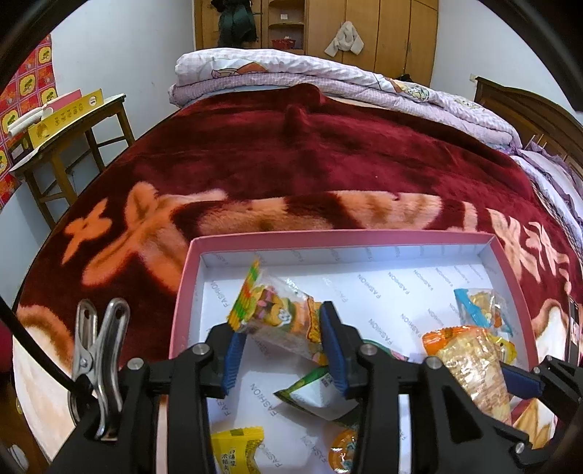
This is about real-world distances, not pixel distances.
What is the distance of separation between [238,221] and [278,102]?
470 millimetres

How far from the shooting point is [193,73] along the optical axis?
604mm

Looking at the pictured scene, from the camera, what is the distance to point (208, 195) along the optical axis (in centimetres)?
21.2

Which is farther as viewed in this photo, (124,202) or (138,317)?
(124,202)

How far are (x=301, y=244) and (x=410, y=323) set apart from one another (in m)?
0.098

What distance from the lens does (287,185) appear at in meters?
0.228

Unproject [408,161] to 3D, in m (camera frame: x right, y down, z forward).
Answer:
(0.218, -0.150, 0.318)

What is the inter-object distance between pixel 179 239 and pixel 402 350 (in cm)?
18.2

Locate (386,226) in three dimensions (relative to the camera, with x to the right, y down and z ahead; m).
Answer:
(0.092, -0.020, 0.182)

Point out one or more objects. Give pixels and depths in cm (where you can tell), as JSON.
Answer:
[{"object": "pink box", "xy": [515, 296]}, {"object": "multicoloured sweet packet", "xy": [281, 314], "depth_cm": 9.5}]

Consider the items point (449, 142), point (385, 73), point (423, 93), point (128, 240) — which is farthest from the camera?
point (385, 73)

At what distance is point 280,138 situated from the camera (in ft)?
1.057

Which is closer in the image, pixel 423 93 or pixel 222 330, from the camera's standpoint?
pixel 222 330

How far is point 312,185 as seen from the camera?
0.754 feet

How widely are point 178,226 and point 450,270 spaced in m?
0.240

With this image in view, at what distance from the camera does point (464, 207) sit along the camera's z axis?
0.632ft

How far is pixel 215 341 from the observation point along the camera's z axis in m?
0.083

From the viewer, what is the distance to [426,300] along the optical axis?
5.70 inches
